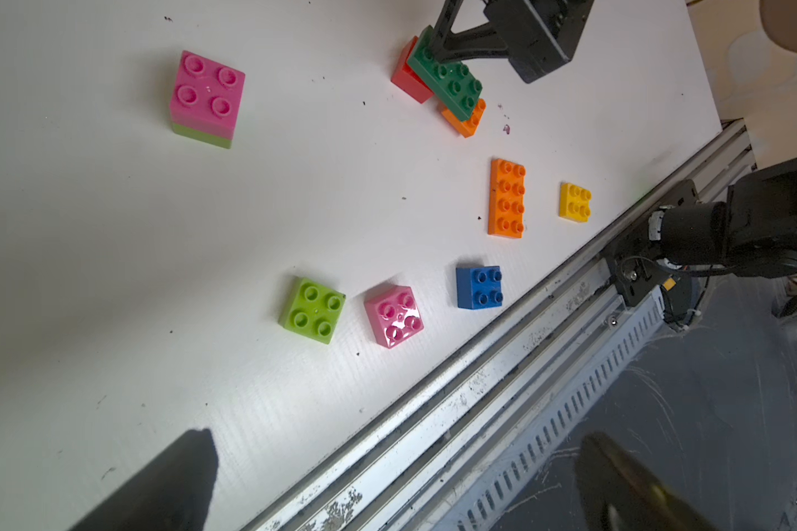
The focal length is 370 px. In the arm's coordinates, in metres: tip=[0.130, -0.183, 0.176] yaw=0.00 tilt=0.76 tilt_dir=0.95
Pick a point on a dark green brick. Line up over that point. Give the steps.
Dark green brick: pixel (451, 81)
Where the gripper would land: (269, 354)
Error right in the picture ≈ 0.120 m
Error up in the picture ≈ 0.186 m
Picture right, in the arm's axes = (cos(yaw), sin(yaw)) = (cos(0.00), sin(0.00)) = (1.000, 0.000)
Picture up, in the arm's axes = (-sin(yaw), cos(yaw)) = (0.000, 1.000)
Move = error right × picture right + error up × picture up = 0.120 × (1.000, 0.000) + 0.186 × (0.000, 1.000) = (0.120, 0.186) m
Goal = tip + move = (0.130, -0.183) + (0.120, 0.186) = (0.250, 0.003) m
Distance to move = √(0.120² + 0.186²) = 0.221 m
Already lined up (within 0.02 m)? 0.221 ≥ 0.02, so no
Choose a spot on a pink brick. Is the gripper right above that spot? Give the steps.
Pink brick: pixel (206, 97)
Where the gripper would land: (269, 354)
Error right in the picture ≈ -0.045 m
Error up in the picture ≈ 0.133 m
Picture right, in the arm's axes = (cos(yaw), sin(yaw)) = (cos(0.00), sin(0.00)) = (1.000, 0.000)
Picture up, in the arm's axes = (-sin(yaw), cos(yaw)) = (0.000, 1.000)
Move = error right × picture right + error up × picture up = -0.045 × (1.000, 0.000) + 0.133 × (0.000, 1.000) = (-0.045, 0.133) m
Goal = tip + move = (0.130, -0.183) + (-0.045, 0.133) = (0.085, -0.050) m
Distance to move = √((-0.045)² + 0.133²) = 0.140 m
Lined up (within 0.02 m)? 0.140 ≥ 0.02, so no
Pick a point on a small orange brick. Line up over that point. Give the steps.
Small orange brick: pixel (506, 174)
Where the gripper would land: (269, 354)
Error right in the picture ≈ 0.194 m
Error up in the picture ≈ 0.133 m
Picture right, in the arm's axes = (cos(yaw), sin(yaw)) = (cos(0.00), sin(0.00)) = (1.000, 0.000)
Picture up, in the arm's axes = (-sin(yaw), cos(yaw)) = (0.000, 1.000)
Move = error right × picture right + error up × picture up = 0.194 × (1.000, 0.000) + 0.133 × (0.000, 1.000) = (0.194, 0.133) m
Goal = tip + move = (0.130, -0.183) + (0.194, 0.133) = (0.324, -0.050) m
Distance to move = √(0.194² + 0.133²) = 0.235 m
Already lined up (within 0.02 m)? 0.235 ≥ 0.02, so no
